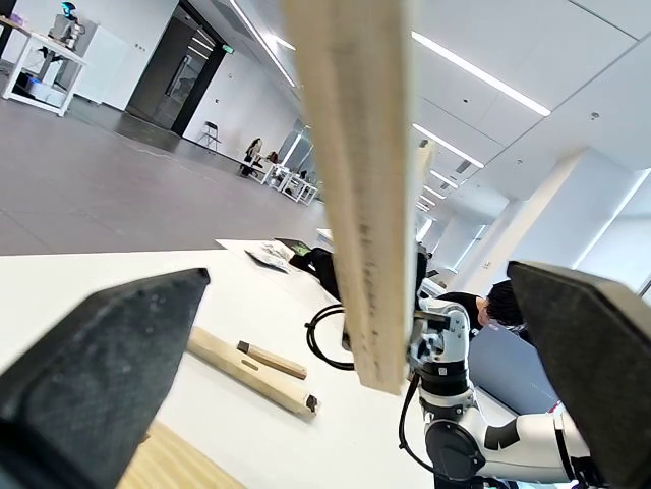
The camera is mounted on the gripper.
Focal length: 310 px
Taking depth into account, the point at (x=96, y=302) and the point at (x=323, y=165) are 70 mm apart.
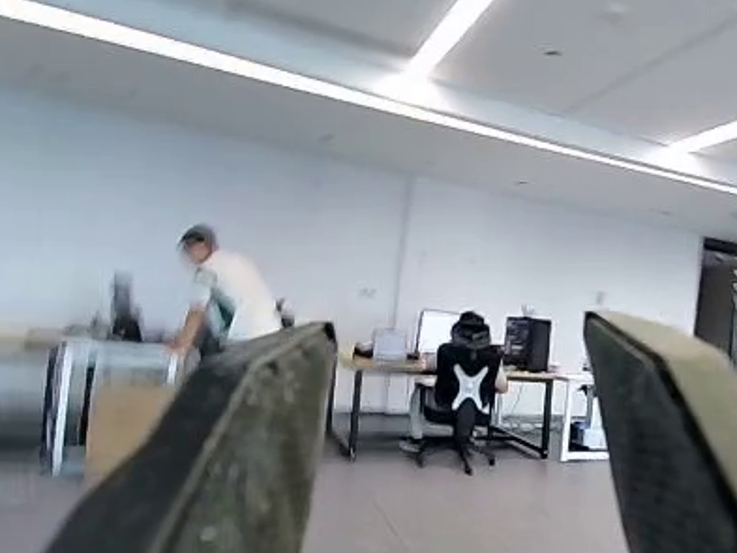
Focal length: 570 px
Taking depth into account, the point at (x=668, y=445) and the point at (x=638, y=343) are 15 mm apart.
